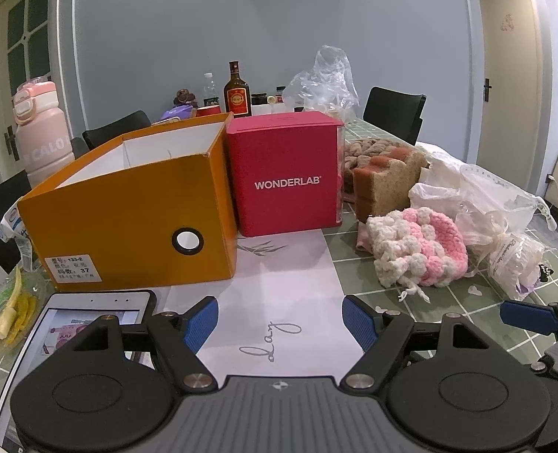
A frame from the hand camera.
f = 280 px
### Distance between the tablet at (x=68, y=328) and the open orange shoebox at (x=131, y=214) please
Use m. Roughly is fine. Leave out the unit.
0.13

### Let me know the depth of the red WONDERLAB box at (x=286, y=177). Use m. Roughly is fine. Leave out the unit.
0.28

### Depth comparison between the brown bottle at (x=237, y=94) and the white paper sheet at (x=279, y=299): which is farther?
brown bottle

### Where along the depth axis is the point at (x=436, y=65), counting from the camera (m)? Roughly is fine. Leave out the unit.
1.07

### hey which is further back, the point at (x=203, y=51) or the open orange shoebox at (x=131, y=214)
point at (x=203, y=51)

